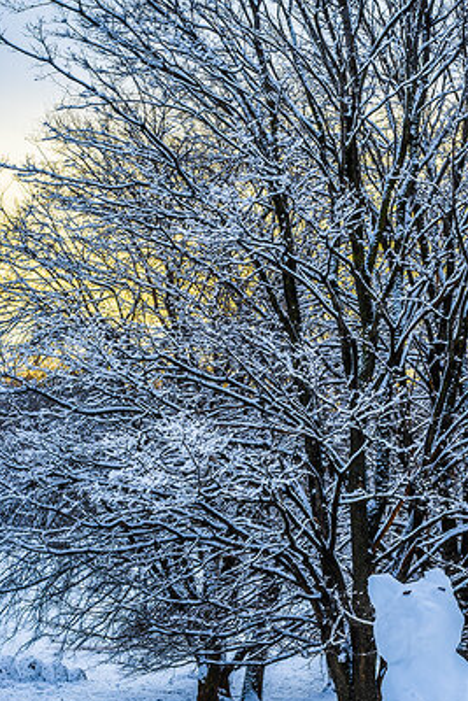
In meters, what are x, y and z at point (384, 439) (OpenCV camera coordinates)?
(1.60, 0.94, 10.44)

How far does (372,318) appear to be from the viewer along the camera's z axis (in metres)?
10.2

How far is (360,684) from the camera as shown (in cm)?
1014

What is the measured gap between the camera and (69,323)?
34.2 feet

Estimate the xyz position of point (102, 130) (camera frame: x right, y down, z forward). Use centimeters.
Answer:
(-171, -288, 1315)

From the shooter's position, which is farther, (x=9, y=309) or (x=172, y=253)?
(x=9, y=309)

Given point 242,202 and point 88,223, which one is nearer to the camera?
point 242,202

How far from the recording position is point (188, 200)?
10288 millimetres

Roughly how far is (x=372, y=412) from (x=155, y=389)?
7.71 feet

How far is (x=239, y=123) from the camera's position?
10224 mm

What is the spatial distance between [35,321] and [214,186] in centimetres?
256

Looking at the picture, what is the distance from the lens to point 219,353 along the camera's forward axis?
10367 mm

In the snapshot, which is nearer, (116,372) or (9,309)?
(116,372)

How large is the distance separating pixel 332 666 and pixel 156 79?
6509 millimetres

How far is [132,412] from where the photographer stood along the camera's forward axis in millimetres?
10977

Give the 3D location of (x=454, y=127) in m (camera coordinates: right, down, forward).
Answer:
(2.31, -2.34, 10.26)

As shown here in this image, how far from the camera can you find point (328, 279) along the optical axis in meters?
9.58

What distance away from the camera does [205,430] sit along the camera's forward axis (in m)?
9.53

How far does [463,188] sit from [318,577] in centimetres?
452

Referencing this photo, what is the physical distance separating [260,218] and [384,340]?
182cm

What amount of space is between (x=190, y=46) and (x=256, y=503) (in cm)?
486
